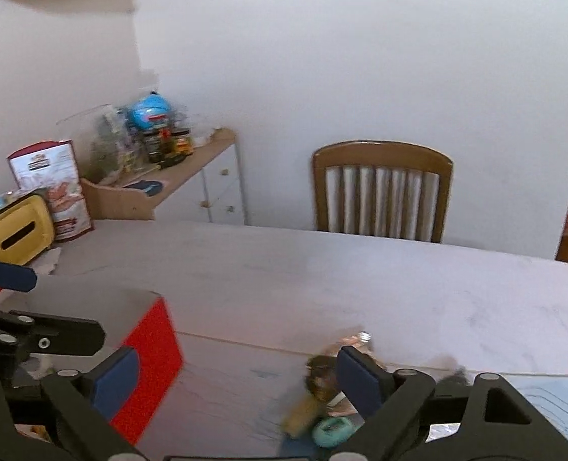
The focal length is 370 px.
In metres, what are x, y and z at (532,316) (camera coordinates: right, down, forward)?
(0.374, 0.116, 0.459)

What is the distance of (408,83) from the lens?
111.9 cm

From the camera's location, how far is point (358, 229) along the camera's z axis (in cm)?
127.6

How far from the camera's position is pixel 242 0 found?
1099 mm

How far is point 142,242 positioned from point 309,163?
0.758 meters

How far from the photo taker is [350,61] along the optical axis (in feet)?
3.715

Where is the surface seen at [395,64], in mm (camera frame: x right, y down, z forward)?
(370, -535, 1102)

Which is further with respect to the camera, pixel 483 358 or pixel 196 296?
pixel 196 296

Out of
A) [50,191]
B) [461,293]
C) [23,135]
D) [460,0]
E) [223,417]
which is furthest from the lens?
[460,0]

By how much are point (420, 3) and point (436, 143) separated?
474 millimetres

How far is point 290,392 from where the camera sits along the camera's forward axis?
0.395 metres

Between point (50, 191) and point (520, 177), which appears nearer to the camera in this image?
point (50, 191)

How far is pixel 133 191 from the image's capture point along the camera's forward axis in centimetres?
81.4

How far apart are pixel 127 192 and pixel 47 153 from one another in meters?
0.214

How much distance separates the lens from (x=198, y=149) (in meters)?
1.231

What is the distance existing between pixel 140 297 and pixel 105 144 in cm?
74.8

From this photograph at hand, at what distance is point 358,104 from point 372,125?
87 mm

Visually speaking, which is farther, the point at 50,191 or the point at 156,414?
the point at 50,191

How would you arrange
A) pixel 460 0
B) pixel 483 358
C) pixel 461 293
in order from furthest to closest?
pixel 460 0
pixel 461 293
pixel 483 358

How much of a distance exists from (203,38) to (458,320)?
1.190 meters

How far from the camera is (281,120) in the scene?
1.281 meters

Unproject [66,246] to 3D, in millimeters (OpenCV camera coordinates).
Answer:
(-483, 30, 743)

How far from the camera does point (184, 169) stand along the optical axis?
3.483 ft
